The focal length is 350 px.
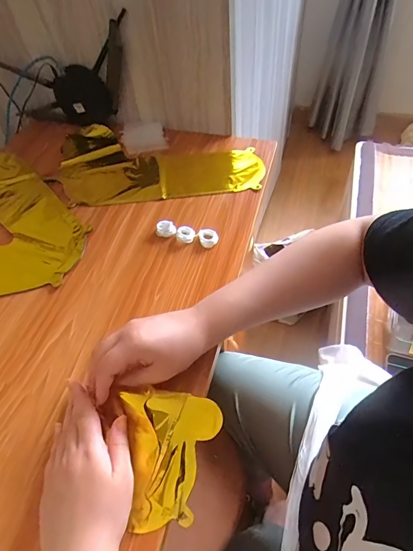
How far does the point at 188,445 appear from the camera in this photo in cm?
34.1

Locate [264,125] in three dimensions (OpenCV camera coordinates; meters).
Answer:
(0.214, -0.555, 1.283)

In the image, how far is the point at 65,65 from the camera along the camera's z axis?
66.4 centimetres

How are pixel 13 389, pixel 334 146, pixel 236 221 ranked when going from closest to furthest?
pixel 13 389 → pixel 236 221 → pixel 334 146

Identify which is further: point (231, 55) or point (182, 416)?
point (231, 55)

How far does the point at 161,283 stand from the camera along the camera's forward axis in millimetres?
487

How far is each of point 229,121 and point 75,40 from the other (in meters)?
0.312

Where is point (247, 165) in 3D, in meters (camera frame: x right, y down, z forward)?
(0.076, -0.201, 0.636)

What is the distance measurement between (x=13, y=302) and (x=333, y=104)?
1736mm

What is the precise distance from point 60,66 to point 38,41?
0.049 m

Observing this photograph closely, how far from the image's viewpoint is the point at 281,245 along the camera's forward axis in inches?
49.43

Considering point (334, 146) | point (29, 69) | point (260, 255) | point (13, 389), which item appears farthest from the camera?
point (334, 146)

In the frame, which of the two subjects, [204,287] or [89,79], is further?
[89,79]

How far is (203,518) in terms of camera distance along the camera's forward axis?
0.595 meters

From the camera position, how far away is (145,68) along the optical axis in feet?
2.059

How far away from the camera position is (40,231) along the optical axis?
560 mm

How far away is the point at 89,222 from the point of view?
0.559 meters

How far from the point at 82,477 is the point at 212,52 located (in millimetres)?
620

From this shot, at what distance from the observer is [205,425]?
0.340 metres

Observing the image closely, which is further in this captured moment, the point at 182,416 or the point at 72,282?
the point at 72,282

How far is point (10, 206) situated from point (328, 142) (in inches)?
75.40

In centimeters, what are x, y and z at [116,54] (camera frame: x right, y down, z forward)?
(-16.3, -40.1, 62.8)

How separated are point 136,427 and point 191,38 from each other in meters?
0.581
